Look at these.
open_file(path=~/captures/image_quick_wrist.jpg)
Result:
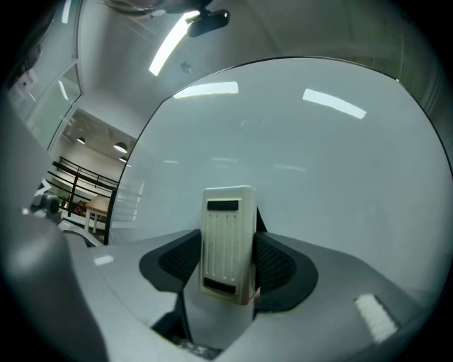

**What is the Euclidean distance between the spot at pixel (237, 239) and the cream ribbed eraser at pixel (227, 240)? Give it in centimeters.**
Roughly 0.9 cm.

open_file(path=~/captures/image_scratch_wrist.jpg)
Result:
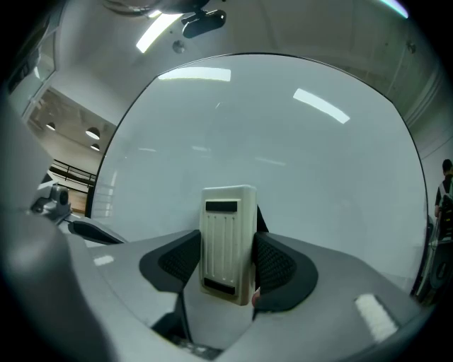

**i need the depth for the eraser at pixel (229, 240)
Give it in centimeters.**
I'd estimate 8.6 cm.

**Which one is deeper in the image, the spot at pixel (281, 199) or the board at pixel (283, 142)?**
The board at pixel (283, 142), it's more distant.

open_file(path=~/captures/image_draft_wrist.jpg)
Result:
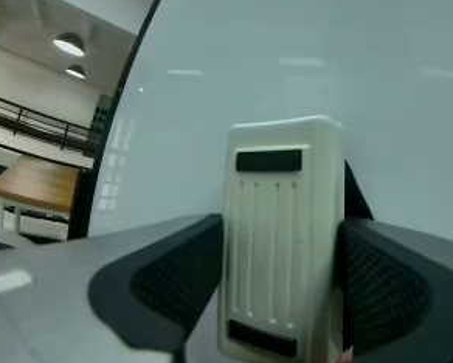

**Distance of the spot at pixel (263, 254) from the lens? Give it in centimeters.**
Depth: 10.2 cm.

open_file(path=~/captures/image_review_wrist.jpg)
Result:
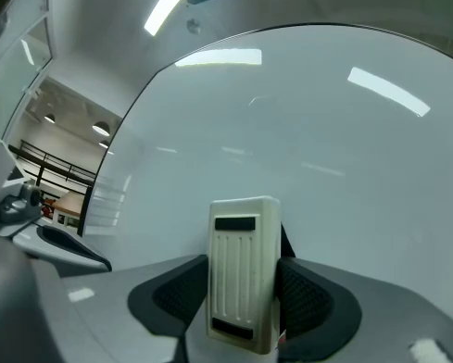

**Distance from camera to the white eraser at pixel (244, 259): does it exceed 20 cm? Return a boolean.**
false

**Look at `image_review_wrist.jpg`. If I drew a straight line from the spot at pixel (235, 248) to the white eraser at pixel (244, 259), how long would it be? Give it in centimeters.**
Around 1.0 cm, point to point.

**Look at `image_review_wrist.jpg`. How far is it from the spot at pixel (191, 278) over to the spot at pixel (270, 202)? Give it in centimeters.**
About 7.1 cm.

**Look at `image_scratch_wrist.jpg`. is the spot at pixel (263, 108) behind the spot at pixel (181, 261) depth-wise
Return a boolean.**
true

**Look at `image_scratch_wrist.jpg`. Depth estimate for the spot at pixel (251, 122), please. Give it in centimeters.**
Roughly 17.9 cm from the viewpoint.

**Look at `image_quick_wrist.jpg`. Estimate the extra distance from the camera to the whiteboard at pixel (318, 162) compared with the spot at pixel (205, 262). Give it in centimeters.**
Something like 2.7 cm.

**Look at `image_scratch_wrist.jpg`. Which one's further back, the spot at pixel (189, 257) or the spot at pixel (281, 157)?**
The spot at pixel (281, 157) is further.

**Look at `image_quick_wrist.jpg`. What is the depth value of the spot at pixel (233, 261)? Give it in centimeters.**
8.2 cm, roughly.

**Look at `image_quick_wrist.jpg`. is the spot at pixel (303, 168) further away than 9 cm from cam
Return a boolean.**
true

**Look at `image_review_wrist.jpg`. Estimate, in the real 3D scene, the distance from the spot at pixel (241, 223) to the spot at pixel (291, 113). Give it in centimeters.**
About 14.6 cm, straight-line.

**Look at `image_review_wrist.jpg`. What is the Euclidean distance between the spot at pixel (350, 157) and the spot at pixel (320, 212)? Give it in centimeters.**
Around 6.7 cm, point to point.

